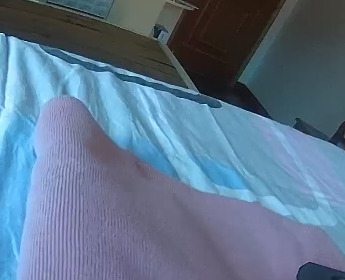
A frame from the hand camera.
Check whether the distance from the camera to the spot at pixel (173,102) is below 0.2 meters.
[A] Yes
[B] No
B
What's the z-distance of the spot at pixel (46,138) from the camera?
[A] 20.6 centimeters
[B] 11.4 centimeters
A
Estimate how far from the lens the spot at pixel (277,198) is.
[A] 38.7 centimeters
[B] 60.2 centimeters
A
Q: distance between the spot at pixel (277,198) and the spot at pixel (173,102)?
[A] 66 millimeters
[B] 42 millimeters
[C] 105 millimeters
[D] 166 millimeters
D
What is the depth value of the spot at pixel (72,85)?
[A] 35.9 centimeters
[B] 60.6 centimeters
A
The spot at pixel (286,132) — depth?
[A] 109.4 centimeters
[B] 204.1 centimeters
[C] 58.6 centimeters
C
